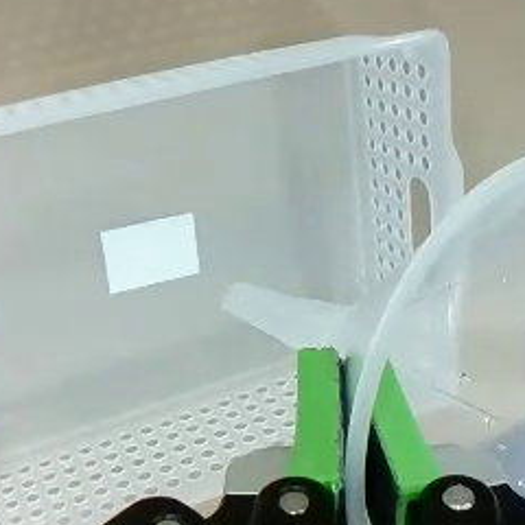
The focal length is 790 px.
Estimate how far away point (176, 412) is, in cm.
44.8
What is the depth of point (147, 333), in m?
0.427
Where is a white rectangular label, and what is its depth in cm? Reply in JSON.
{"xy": [156, 250], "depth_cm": 41.5}
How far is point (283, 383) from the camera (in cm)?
47.5
